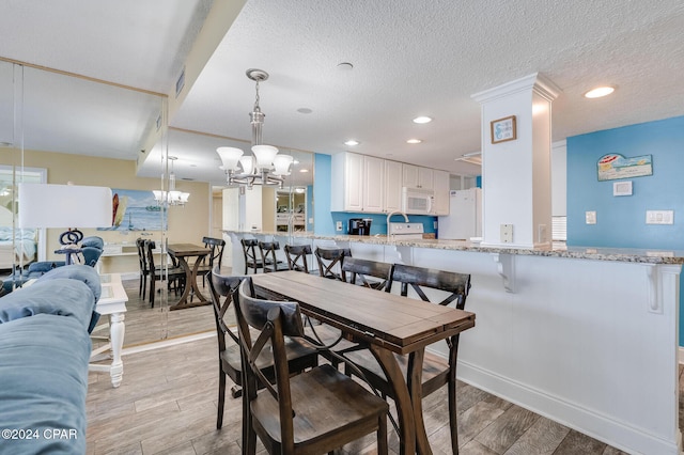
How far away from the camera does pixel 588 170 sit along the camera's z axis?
10.9 feet

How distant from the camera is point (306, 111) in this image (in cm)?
277

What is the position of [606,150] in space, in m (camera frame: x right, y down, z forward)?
(2.76, -0.81, 3.22)

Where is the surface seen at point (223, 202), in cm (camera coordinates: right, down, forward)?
(-161, -34, 420)

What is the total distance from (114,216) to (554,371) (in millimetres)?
3871

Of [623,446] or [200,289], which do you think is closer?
[623,446]

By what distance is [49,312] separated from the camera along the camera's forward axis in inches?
38.3

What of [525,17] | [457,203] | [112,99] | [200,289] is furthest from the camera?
[457,203]

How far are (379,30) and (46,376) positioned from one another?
6.12 ft

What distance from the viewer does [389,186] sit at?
4.86m

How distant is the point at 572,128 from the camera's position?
318 cm

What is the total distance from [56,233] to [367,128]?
9.71ft

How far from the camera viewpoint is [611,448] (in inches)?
64.3

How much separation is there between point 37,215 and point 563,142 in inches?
196

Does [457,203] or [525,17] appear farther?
[457,203]

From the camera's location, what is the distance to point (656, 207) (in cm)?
290

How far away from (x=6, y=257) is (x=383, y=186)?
4.09 metres

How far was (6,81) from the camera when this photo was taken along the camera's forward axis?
235 cm

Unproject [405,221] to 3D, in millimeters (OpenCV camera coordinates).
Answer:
(1120, -104, 5430)

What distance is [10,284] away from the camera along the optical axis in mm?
2301

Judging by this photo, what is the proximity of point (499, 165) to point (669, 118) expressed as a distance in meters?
2.03

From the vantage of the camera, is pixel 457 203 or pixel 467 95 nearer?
pixel 467 95

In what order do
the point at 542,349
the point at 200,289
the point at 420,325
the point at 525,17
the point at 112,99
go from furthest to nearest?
the point at 200,289 > the point at 112,99 > the point at 542,349 > the point at 525,17 > the point at 420,325
